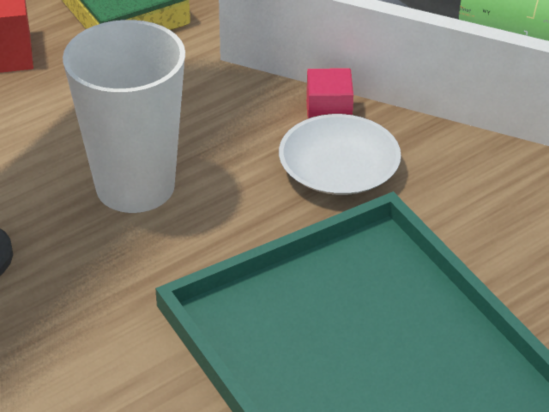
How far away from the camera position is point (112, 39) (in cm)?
82.0

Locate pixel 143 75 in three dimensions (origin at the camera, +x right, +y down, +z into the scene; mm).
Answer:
(-83, -83, 837)

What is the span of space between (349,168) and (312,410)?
0.670ft

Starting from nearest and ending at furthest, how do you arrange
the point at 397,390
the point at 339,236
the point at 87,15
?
1. the point at 397,390
2. the point at 339,236
3. the point at 87,15

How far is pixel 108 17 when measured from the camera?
95.4 cm

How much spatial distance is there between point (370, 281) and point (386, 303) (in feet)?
0.067

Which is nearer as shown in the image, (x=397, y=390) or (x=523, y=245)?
(x=397, y=390)

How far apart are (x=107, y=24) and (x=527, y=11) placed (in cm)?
31.0

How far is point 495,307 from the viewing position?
2.502 ft

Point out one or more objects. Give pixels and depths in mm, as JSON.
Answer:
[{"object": "cup", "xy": [128, 118], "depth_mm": 779}, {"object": "bowl", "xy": [340, 154], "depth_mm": 881}]

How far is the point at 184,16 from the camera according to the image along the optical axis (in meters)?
0.989

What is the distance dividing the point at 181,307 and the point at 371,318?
11.2 cm

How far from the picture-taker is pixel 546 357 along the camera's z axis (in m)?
0.735

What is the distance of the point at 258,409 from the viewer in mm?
722

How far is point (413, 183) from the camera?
0.866 meters

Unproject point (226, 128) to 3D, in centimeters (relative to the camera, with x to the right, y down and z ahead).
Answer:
(-3.3, -5.4, 90.7)

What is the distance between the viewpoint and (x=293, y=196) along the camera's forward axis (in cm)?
85.6

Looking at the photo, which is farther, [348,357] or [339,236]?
[339,236]
